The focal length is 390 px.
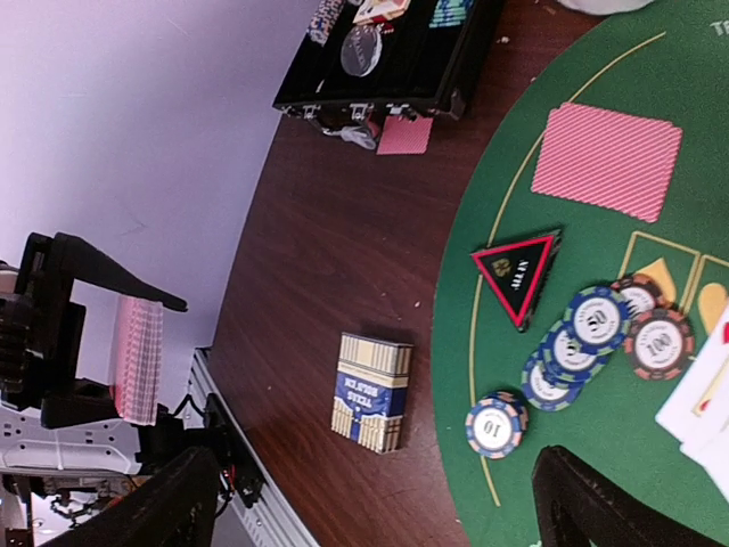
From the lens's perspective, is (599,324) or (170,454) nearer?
(599,324)

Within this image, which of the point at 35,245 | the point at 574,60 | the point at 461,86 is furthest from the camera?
the point at 461,86

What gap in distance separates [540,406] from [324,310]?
0.787 ft

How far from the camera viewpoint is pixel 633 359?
17.5cm

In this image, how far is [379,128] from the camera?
365 millimetres

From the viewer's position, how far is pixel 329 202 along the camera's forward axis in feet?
1.359

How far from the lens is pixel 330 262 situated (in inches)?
15.58

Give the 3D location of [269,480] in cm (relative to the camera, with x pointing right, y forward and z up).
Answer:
(-12.7, 42.8, -26.4)

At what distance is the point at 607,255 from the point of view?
0.656ft

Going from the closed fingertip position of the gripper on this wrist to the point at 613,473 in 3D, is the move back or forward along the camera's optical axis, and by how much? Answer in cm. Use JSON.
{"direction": "forward", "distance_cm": 8.0}

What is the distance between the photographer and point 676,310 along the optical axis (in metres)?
0.165

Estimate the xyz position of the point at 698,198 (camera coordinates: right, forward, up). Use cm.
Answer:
(18.5, 16.0, 4.1)

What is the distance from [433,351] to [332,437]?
0.151m

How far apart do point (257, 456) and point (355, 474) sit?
19.6 cm

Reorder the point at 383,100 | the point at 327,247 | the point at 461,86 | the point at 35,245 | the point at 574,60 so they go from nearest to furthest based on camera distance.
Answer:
the point at 35,245 → the point at 574,60 → the point at 461,86 → the point at 383,100 → the point at 327,247

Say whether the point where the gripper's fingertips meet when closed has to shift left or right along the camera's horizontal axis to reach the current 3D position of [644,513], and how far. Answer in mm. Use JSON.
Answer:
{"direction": "right", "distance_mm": 53}

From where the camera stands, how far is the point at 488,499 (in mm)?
227

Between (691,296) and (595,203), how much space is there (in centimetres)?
8.3

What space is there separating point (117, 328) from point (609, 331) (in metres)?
0.282

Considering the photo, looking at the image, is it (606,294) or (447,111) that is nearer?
(606,294)

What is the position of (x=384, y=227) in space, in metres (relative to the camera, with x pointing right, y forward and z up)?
(0.013, 0.347, 0.039)

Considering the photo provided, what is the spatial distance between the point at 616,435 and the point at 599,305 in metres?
0.077

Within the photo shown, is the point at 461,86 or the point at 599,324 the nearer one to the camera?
the point at 599,324

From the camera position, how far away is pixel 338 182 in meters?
0.409

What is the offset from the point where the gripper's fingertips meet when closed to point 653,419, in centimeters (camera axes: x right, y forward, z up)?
(15.5, 7.1, -2.8)

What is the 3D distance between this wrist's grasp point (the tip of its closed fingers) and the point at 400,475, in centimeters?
22.8

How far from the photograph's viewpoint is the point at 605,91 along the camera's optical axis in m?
0.207
